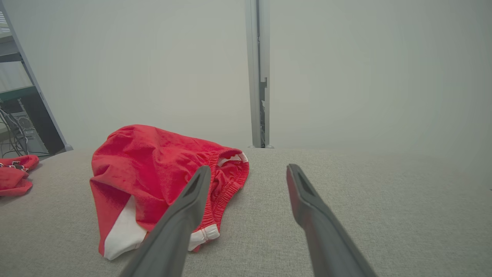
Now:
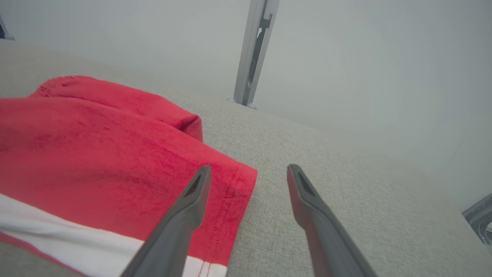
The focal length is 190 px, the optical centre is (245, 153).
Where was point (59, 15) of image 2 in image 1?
[108, 121]
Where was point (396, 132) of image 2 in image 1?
[402, 131]
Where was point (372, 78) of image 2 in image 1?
[361, 96]
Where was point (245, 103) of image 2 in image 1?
[263, 146]
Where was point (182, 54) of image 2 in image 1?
[206, 123]
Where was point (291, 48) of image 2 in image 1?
[288, 95]
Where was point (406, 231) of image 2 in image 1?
[424, 202]
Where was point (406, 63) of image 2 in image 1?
[384, 77]
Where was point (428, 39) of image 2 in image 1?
[393, 55]
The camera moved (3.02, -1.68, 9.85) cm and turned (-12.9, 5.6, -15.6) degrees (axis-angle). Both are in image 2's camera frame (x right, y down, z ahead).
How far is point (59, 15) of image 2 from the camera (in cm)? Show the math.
Same point in image 1: (108, 121)
Lens distortion: too large to triangulate
Depth by eye ≈ 60.3 cm
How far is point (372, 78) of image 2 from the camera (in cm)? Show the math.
Same point in image 1: (361, 96)
Lens distortion: small
Corrected for the turn = (361, 96) rotated by (12.9, -5.6, 15.6) degrees = (361, 84)
Shift in x = 361 - 372 = -11 px
Pixels from centre = 361 - 245 = 116 px
Depth = (focal length × move right - pixels from centre × move ahead) / shift = (190 × 3.02 - 116 × 9.85) / (-11) = (573.8 - 1142.6) / (-11) = -568.8 / (-11) = 51.7 cm
